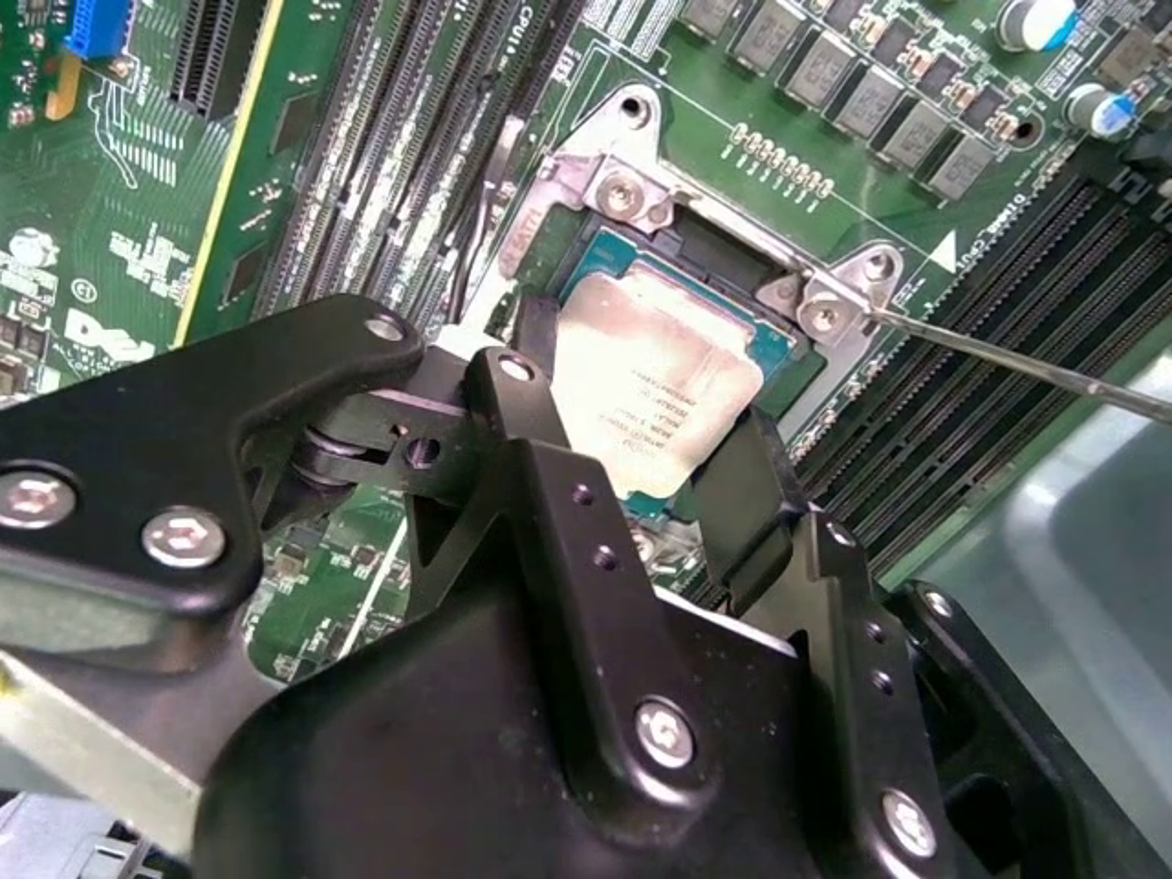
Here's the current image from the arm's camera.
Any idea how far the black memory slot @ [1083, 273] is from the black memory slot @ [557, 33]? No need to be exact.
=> 11 cm
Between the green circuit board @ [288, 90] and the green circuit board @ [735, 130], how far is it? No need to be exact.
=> 8 cm
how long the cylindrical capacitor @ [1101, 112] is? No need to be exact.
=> 1 cm
